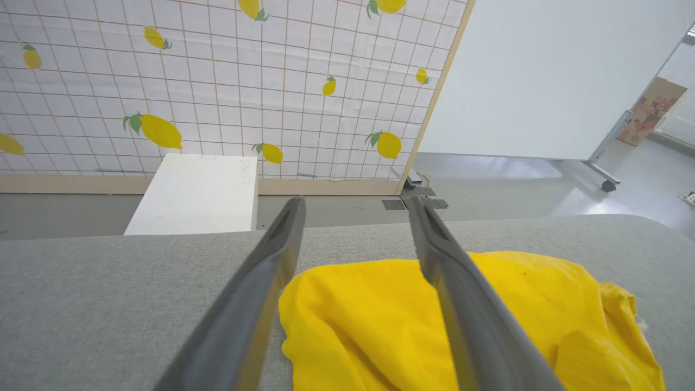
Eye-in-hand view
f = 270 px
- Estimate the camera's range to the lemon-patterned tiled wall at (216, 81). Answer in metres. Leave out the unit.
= 0.569
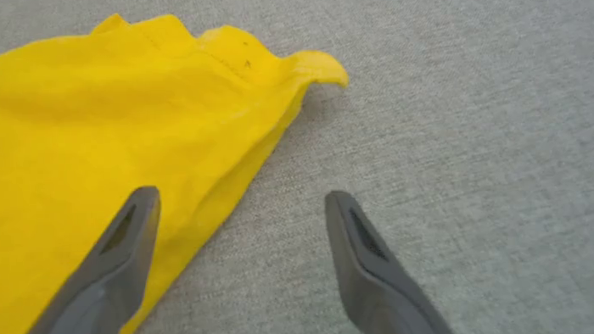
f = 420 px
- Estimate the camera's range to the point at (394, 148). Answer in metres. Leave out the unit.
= 0.126
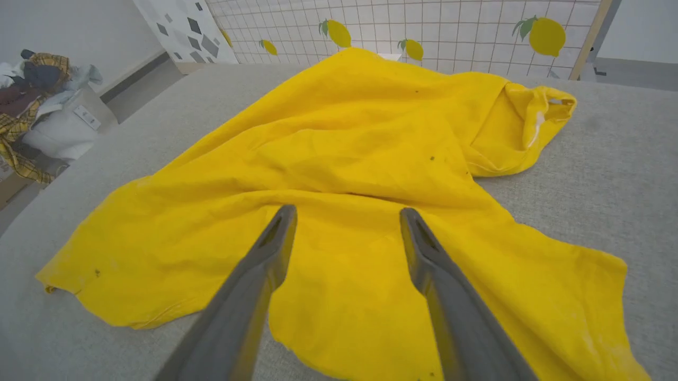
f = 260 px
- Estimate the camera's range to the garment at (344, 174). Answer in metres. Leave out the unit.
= 0.190
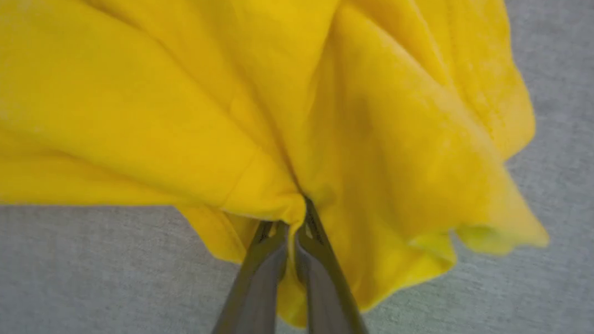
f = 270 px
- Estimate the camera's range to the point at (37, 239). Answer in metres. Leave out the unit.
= 0.099
